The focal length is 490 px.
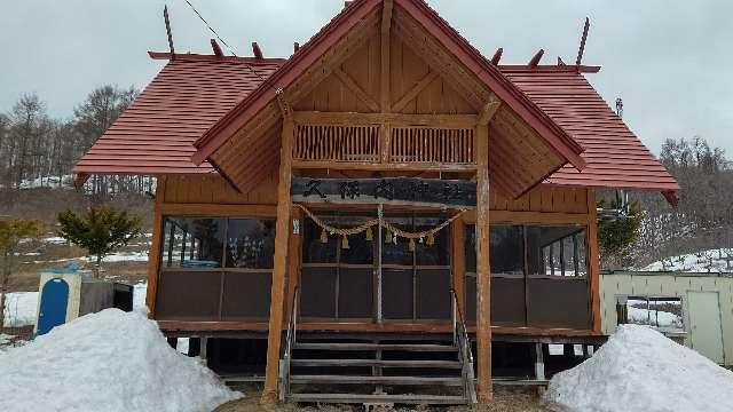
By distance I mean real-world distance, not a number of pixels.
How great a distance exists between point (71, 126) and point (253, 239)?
64090 millimetres

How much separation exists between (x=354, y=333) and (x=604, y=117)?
8.10m

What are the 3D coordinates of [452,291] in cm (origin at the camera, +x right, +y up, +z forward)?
(167, -165, 938)

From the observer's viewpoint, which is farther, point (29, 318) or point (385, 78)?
point (29, 318)

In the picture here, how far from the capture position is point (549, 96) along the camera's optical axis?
1260cm

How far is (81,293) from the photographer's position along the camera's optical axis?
9953 mm

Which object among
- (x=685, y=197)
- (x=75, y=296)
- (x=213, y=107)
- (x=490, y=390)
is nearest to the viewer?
(x=490, y=390)

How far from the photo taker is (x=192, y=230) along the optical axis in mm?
10578

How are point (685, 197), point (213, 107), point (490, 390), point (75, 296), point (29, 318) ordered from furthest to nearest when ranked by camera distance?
point (685, 197)
point (29, 318)
point (213, 107)
point (75, 296)
point (490, 390)

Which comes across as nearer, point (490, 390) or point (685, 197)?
point (490, 390)

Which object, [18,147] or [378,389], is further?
[18,147]

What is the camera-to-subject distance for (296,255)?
1008 cm

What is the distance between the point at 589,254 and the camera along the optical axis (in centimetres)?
1021

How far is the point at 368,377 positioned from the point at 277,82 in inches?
187

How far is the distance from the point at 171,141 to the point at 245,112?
421cm

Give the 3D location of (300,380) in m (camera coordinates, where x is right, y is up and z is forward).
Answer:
(-1.02, -2.71, 7.53)

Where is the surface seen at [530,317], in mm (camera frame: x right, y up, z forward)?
(3391, -2304, 10023)

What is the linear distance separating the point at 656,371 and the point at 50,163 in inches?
2938

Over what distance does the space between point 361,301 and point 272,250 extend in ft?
7.10

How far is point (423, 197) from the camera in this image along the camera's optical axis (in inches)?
304

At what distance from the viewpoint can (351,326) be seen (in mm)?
9719

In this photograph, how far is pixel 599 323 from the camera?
9.90 metres

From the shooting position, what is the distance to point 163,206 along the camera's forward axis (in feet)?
33.5
